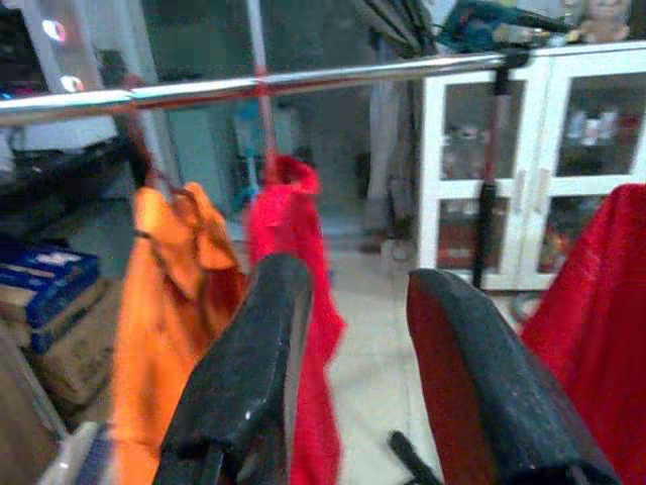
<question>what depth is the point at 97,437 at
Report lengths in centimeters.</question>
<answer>90.7 cm from the camera.</answer>
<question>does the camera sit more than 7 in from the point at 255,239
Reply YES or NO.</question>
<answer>YES</answer>
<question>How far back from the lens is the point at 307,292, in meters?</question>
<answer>Depth: 0.085 m.</answer>
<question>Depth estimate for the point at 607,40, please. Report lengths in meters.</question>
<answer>Roughly 1.178 m from the viewpoint.</answer>
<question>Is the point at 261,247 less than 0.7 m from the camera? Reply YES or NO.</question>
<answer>YES</answer>
